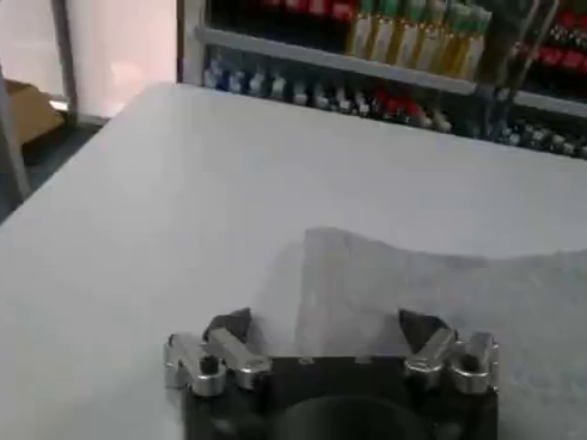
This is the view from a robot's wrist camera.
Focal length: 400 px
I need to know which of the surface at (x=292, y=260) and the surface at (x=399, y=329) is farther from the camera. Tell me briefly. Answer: The surface at (x=292, y=260) lies farther out.
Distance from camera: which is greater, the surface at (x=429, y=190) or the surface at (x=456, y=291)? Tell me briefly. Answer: The more distant is the surface at (x=429, y=190).
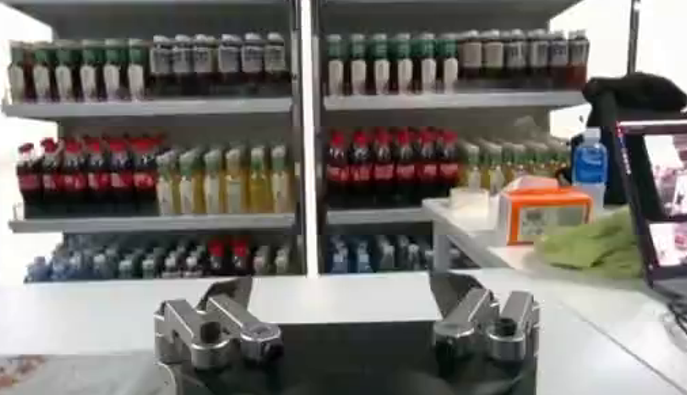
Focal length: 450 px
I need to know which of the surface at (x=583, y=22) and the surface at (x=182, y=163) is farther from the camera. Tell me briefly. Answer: The surface at (x=583, y=22) lies farther out.
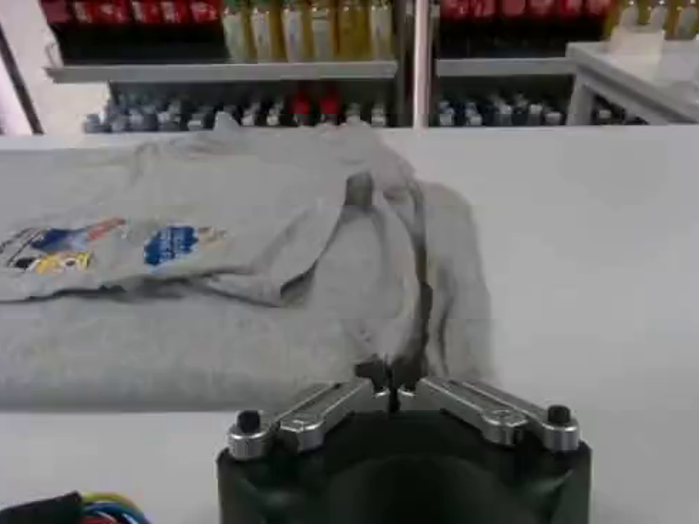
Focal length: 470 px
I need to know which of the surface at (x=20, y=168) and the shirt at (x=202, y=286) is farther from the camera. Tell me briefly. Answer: The surface at (x=20, y=168) lies farther out.
